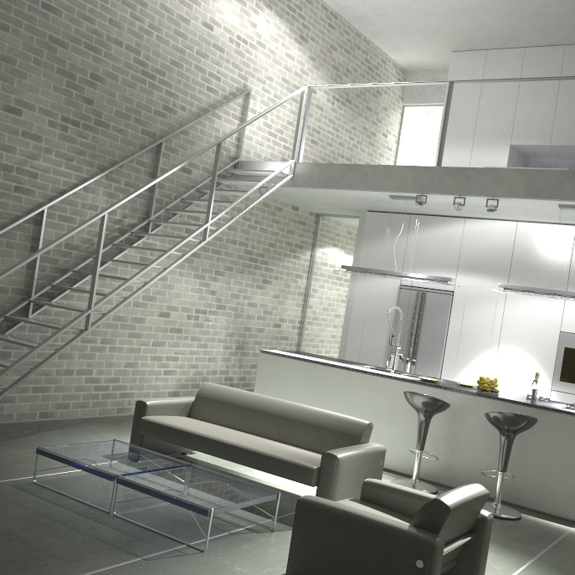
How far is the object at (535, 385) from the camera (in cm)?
757.9
